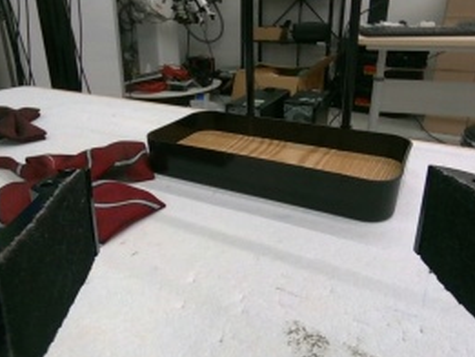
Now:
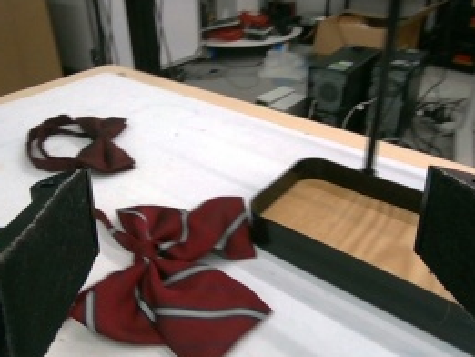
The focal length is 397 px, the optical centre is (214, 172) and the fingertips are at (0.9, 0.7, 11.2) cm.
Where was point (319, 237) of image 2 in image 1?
[213, 148]
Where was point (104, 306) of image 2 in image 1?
[5, 204]
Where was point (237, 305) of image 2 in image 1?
[133, 198]
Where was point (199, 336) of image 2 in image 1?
[98, 219]
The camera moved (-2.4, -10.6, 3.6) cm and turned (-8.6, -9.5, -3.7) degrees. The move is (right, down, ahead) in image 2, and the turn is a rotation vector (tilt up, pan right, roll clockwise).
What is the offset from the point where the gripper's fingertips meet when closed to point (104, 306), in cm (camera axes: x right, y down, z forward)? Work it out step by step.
Match in image 1: (5, 204)
Lens distortion: small
With the camera's turn undone = (5, 204) rotated by (8.6, 9.5, 3.7) degrees = (83, 133)
Shift in y = 133 − 306 = -173 px
Pixels from centre = 133 − 172 = -39 px
Depth = (focal length × move down − pixels from centre × move ahead) / shift = (397 × (-10.6) − (-39) × 3.6) / (-173) = (-4208.2 − (-140.4)) / (-173) = -4067.8 / (-173) = 23.5 cm
Right of the camera = (x − centre x) × depth / focal length = (104 − 214) × 23.5 / 397 = -6.5 cm
Down from the camera = (y − centre y) × depth / focal length = (306 − 172) × 23.5 / 397 = 7.9 cm
From the fingertips = (right, down, depth) − fingertips = (-6.5, 7.9, 23.5) − (0.9, 0.7, 11.2) = (-7.4, 7.2, 12.3) cm
Between the fingers? no
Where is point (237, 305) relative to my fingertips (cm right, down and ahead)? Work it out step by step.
Match in image 1: (133, 198)
Lens distortion: small
With the camera's turn undone = (133, 198) rotated by (8.6, 9.5, 3.7) degrees = (200, 135)
Shift in y = 135 − 305 = -170 px
Pixels from centre = 135 − 172 = -37 px
Depth = (focal length × move down − pixels from centre × move ahead) / shift = (397 × (-10.6) − (-37) × 3.6) / (-170) = (-4208.2 − (-133.2)) / (-170) = -4075 / (-170) = 24.0 cm
Right of the camera = (x − centre x) × depth / focal length = (237 − 214) × 24.0 / 397 = 1.4 cm
Down from the camera = (y − centre y) × depth / focal length = (305 − 172) × 24.0 / 397 = 8.0 cm
From the fingertips = (right, down, depth) − fingertips = (1.4, 8.0, 24.0) − (0.9, 0.7, 11.2) = (0.5, 7.3, 12.8) cm
Between the fingers? no
